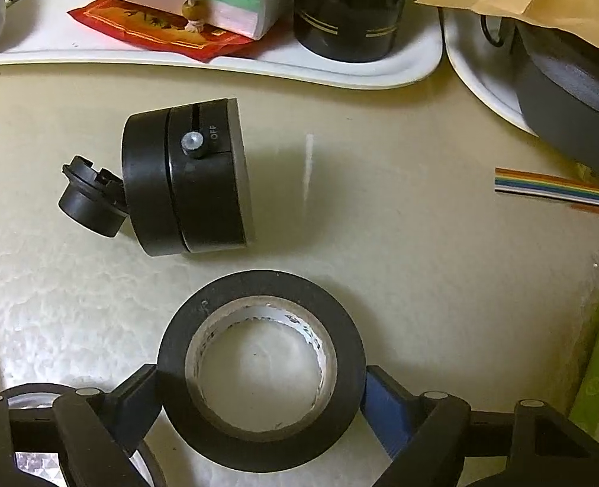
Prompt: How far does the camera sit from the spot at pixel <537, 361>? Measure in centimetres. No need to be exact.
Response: About 17 centimetres

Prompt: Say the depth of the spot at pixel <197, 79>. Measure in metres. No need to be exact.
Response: About 0.23 metres

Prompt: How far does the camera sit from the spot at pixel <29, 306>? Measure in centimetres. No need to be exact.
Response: About 17 centimetres

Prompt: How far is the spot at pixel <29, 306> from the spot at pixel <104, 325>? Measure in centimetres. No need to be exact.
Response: About 4 centimetres

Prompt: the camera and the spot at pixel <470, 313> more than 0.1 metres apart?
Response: Yes

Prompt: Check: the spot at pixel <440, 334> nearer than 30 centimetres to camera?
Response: Yes

